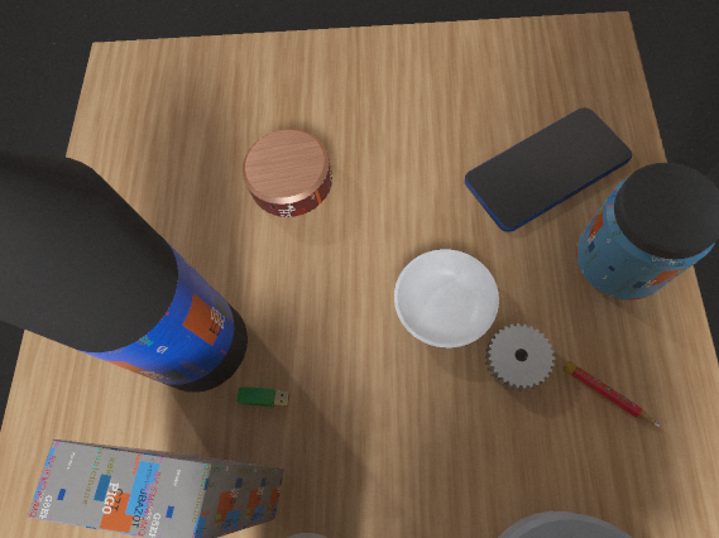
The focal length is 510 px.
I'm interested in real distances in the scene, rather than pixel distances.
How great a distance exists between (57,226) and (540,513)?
0.38 metres

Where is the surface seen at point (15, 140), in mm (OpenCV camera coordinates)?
(-904, -337, 1386)

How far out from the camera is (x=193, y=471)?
26.6 centimetres

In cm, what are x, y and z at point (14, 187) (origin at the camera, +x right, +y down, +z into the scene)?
(-14.6, -3.4, 22.2)

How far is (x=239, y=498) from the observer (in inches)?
12.52

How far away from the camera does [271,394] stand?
442mm

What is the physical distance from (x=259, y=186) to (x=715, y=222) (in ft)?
1.24

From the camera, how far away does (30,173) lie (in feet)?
0.76

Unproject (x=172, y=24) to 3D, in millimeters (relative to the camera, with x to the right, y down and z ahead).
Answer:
(-533, -698, 1501)

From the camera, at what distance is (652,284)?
0.41 meters

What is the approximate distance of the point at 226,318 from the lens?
41.9 cm

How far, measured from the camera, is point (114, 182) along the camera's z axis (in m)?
0.55

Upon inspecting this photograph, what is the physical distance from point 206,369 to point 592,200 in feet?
1.27

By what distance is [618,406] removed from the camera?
0.42 meters

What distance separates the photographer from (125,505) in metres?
0.26

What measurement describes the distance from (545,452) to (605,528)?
0.228 feet

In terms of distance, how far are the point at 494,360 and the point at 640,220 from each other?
155 mm

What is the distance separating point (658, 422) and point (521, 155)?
0.27 m
